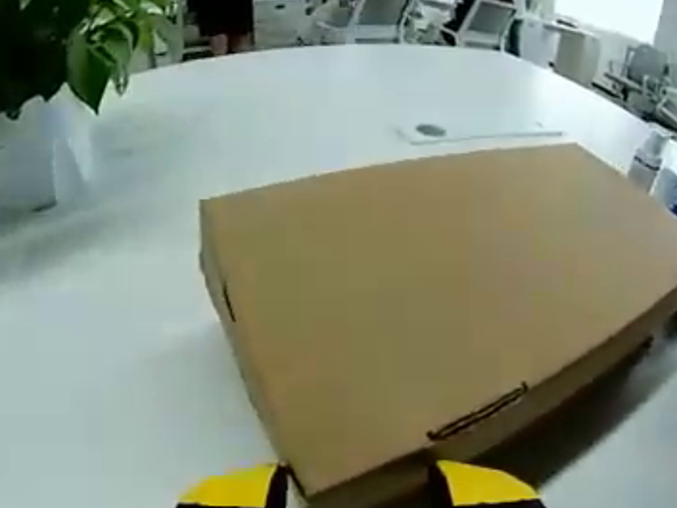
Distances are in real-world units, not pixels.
<question>distance from the spot at pixel (509,206) to the spot at pixel (365,31)?</question>
<answer>Approximately 258.2 cm.</answer>
<question>Which of the spot at pixel (509,206) and the spot at pixel (365,31) is at the front, depth-wise?</question>
<answer>The spot at pixel (509,206).</answer>
<question>Let me know the depth of the spot at pixel (532,16).</question>
<answer>Approximately 342.5 cm.</answer>
<question>What's the camera's distance to the spot at pixel (382,25)?</question>
<answer>Approximately 236.0 cm.</answer>
<question>How far off is the spot at pixel (455,209) from whoever took this picture?</question>
<answer>Approximately 20.0 cm.</answer>
<question>how far away is the spot at pixel (93,119) from the camera in this shot</question>
<answer>Approximately 58.7 cm.</answer>
